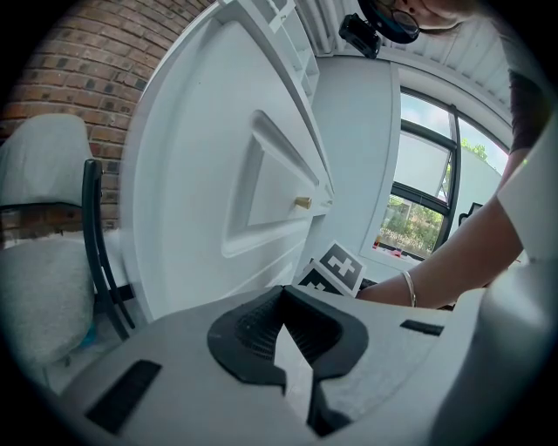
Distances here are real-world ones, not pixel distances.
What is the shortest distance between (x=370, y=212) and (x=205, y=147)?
1.340 metres

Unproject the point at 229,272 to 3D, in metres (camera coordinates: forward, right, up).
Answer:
(0.116, -0.048, -0.047)

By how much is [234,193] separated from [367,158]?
1.387 meters

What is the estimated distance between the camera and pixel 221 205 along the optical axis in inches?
3.41

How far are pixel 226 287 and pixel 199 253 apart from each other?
0.061 meters

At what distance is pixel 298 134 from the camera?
0.151 meters

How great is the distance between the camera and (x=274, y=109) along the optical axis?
0.096m

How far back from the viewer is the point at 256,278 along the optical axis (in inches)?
6.89

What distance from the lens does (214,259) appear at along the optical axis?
95mm

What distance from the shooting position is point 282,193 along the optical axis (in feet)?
0.537

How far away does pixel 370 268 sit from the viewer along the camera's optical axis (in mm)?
1104

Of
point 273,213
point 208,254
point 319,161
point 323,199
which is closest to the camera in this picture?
point 208,254

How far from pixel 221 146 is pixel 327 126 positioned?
148.4 centimetres

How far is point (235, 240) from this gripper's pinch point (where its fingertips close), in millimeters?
62

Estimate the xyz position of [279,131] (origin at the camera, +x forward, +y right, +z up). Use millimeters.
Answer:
(116, -1, 92)

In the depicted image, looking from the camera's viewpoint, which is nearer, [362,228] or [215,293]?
[215,293]

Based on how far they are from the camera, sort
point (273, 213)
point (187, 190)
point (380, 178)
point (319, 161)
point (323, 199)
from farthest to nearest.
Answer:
1. point (380, 178)
2. point (323, 199)
3. point (319, 161)
4. point (273, 213)
5. point (187, 190)

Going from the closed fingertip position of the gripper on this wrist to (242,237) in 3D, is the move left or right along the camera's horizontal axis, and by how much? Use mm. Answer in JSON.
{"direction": "left", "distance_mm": 45}

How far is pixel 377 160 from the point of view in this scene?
0.997 metres

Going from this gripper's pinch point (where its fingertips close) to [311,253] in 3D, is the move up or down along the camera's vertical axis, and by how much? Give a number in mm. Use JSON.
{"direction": "down", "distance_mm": 199}

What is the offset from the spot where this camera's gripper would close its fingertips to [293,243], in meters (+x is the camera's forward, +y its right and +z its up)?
(0.184, 0.021, 0.007)

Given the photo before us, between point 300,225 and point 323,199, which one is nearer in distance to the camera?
point 300,225

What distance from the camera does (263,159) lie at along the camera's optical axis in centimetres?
10.8

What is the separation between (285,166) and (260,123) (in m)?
0.061

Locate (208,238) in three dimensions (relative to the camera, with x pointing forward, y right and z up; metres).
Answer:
(0.085, -0.050, -0.011)

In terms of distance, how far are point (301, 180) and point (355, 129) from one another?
136.5cm

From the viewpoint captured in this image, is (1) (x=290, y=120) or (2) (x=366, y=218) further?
(2) (x=366, y=218)
